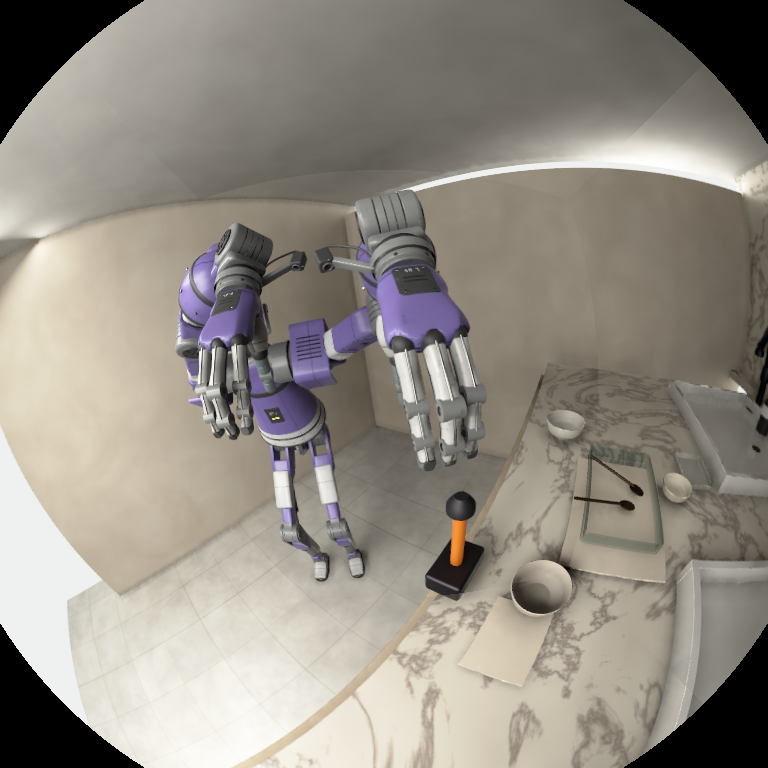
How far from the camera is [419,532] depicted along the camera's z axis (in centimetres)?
143.0

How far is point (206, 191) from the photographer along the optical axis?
102.1 centimetres

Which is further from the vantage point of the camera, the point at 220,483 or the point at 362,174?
the point at 220,483

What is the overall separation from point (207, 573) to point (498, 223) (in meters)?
2.79

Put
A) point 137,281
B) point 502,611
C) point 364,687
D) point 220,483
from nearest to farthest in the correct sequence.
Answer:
1. point 364,687
2. point 502,611
3. point 137,281
4. point 220,483

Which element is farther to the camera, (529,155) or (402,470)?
(402,470)

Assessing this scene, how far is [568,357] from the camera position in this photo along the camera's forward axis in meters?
1.40

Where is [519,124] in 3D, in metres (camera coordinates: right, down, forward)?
(0.619, -1.185, 0.726)

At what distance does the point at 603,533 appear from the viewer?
1.117ft

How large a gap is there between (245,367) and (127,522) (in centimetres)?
175.4

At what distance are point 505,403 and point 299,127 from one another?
1988 mm

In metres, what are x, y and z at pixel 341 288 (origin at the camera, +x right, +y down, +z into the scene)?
(-0.347, -0.780, 2.118)

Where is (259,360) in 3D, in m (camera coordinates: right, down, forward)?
(-0.156, -0.029, 0.316)

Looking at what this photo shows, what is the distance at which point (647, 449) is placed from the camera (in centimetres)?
49.6

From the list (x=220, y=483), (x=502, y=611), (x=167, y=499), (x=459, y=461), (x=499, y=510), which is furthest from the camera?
(x=459, y=461)

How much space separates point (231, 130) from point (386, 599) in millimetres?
2147

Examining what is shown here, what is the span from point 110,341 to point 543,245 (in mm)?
2418

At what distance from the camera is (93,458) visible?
81.3cm

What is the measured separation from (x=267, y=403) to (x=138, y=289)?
1086mm

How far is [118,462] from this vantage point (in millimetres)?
941

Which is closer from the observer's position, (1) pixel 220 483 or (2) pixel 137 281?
(2) pixel 137 281

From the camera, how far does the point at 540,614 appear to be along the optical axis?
0.23 meters

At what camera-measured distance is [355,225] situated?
1978 millimetres
